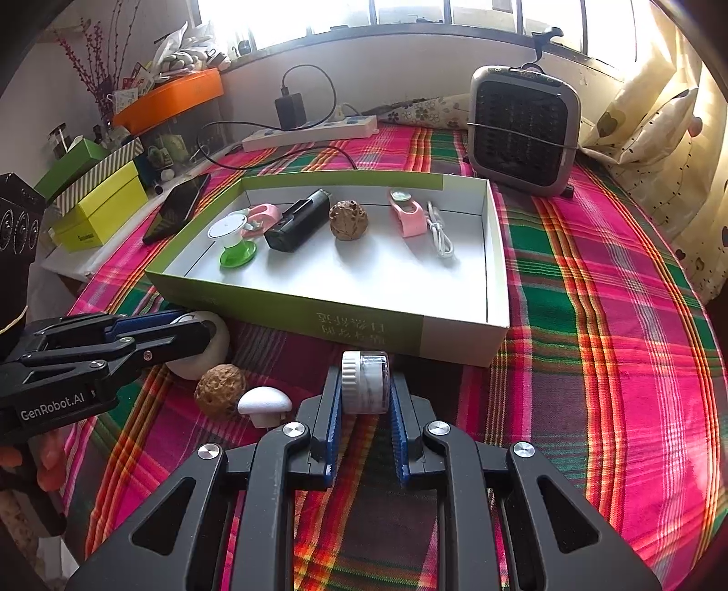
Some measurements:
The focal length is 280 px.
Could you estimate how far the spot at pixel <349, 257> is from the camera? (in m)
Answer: 0.197
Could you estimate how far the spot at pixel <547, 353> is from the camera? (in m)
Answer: 0.131
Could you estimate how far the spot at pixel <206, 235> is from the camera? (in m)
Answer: 0.225
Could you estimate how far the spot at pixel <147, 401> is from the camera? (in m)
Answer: 0.137
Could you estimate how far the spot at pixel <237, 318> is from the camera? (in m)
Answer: 0.167
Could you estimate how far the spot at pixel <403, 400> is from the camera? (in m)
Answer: 0.094
